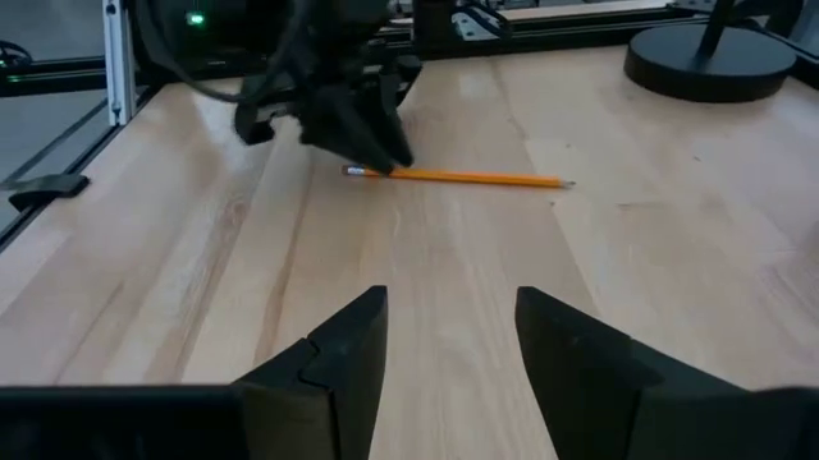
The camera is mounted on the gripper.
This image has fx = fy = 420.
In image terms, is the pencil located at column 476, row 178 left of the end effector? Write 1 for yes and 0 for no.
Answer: 0
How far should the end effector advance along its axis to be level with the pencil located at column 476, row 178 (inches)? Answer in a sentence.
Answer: The approach depth from the fingertips to the pencil located at column 476, row 178 is about 9.1 in.
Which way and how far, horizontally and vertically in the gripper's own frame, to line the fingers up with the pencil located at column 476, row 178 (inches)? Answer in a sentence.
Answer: Aligning the claw with the pencil located at column 476, row 178 in the gripper's frame takes 1.6 in to the right and 0.8 in down.
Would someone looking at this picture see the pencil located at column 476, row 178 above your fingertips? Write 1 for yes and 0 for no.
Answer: 1.
